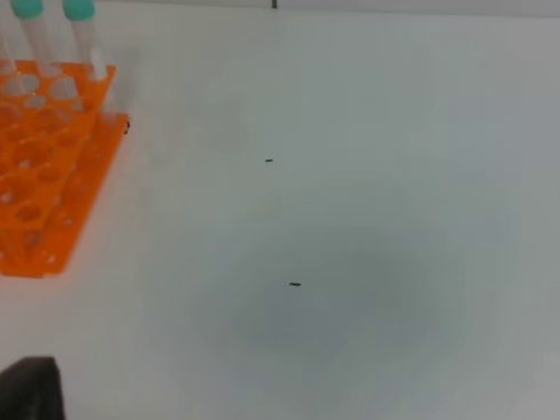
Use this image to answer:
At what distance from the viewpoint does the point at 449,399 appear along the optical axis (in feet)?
1.349

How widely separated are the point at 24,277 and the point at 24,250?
0.021 m

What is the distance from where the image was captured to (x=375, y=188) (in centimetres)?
53.0

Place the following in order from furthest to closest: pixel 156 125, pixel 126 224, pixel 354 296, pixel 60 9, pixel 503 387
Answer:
pixel 60 9 → pixel 156 125 → pixel 126 224 → pixel 354 296 → pixel 503 387

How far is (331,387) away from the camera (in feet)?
1.373

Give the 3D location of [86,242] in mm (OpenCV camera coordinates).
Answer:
(-136, 23, 501)

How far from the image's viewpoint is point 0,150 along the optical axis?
0.492 metres

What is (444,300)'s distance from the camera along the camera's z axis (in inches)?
18.09

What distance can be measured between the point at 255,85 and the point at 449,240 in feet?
0.754

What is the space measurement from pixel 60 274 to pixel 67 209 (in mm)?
49

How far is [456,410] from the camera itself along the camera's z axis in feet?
1.334

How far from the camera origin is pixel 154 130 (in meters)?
0.580

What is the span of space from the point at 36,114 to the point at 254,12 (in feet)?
0.869

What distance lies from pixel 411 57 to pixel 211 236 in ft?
0.889

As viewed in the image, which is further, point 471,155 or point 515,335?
point 471,155

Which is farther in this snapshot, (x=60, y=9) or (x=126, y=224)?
(x=60, y=9)

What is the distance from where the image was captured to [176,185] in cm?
53.7

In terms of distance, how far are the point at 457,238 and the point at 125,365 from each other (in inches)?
9.52

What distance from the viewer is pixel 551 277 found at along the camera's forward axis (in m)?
0.470

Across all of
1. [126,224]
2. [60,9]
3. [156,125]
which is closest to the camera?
[126,224]

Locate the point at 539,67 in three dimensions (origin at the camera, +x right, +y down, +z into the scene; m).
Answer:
(0.233, -0.128, 0.628)

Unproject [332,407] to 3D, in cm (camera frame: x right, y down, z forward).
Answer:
(3.1, 11.7, 40.9)

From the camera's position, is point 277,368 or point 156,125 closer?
point 277,368
